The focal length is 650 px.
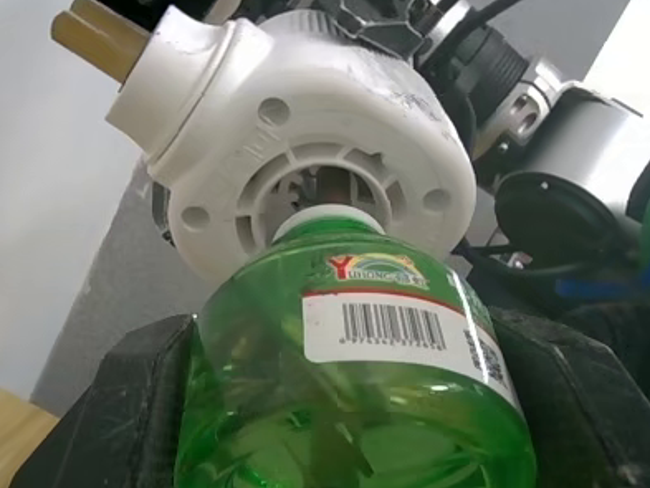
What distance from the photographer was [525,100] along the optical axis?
272 mm

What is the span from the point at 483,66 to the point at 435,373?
0.21 metres

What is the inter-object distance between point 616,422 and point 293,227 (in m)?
0.06

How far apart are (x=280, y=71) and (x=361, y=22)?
0.03 meters

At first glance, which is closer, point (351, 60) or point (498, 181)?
point (351, 60)

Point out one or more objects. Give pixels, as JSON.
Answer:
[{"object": "green transparent plastic bottle", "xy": [354, 412]}]

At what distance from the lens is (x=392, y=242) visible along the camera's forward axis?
3.60 inches

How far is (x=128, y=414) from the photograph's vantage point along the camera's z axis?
0.07 m

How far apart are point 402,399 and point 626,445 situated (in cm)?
2.2

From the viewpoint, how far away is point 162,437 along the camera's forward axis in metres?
0.07

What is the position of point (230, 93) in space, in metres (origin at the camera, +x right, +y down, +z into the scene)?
(-0.017, -0.027, 0.116)

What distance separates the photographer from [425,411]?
69mm

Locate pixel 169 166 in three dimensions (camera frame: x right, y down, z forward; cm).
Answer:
(-2.9, -1.4, 12.1)

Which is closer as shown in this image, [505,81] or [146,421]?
[146,421]

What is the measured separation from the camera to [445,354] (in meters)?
0.07

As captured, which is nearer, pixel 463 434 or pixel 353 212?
pixel 463 434

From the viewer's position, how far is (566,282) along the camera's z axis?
0.30 m

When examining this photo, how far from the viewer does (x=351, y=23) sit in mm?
141
